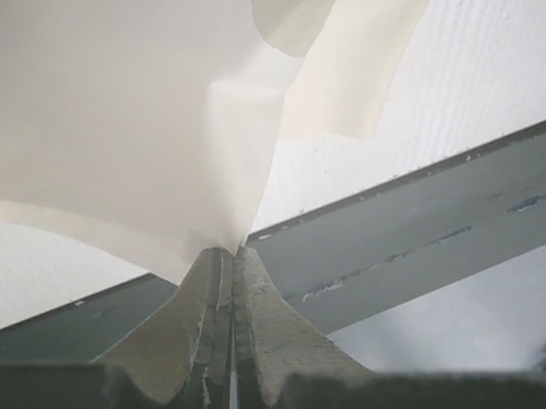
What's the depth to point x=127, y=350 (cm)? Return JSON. {"answer_cm": 8.1}
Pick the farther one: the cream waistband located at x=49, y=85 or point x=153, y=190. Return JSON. {"answer": "point x=153, y=190"}
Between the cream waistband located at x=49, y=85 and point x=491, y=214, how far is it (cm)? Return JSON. {"answer_cm": 25.8}
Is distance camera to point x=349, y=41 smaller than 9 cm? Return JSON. {"answer": false}
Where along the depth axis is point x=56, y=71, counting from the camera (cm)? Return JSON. {"answer_cm": 15.6}
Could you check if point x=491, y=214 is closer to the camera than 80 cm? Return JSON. {"answer": true}
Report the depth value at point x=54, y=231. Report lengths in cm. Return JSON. {"answer_cm": 19.5}
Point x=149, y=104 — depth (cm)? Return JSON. {"answer_cm": 17.1}
